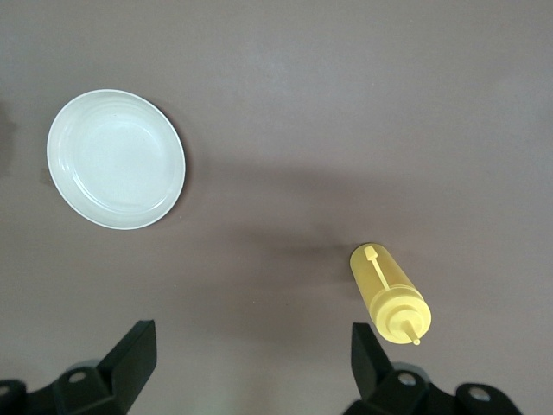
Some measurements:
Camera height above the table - 19.5 inches
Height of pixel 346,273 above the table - 0.0 inches
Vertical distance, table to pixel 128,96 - 0.7 inches
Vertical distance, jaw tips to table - 13.8 inches
